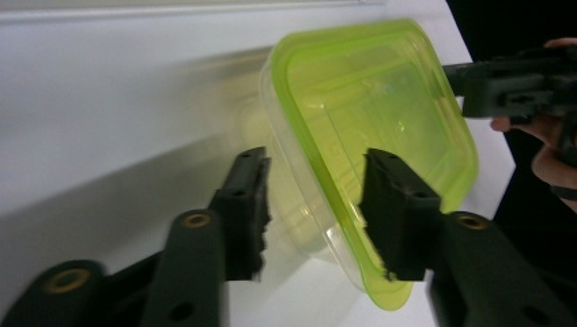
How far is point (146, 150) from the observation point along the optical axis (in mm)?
121

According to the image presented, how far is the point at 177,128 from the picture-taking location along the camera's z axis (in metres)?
0.13

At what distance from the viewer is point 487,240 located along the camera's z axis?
6.4cm

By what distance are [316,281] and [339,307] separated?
2.1 cm

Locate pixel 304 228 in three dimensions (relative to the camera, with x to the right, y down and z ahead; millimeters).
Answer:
(8, 35, 160)

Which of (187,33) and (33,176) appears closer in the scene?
(33,176)

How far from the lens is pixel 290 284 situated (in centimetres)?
14.6

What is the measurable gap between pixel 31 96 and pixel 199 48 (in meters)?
0.07

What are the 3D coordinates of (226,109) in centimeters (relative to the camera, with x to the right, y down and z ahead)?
(-3.1, -2.7, 15.0)

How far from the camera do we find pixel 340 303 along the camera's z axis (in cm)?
16.2

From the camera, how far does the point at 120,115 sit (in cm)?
11.9

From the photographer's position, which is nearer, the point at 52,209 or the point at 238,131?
the point at 52,209

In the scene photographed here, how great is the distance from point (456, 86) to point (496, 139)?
21.8cm

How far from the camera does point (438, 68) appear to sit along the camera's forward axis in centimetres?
19.5

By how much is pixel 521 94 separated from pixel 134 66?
20.6 cm

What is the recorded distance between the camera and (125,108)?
0.12 m

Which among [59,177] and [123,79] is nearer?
[59,177]

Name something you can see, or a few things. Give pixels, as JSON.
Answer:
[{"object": "container", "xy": [374, 102]}]
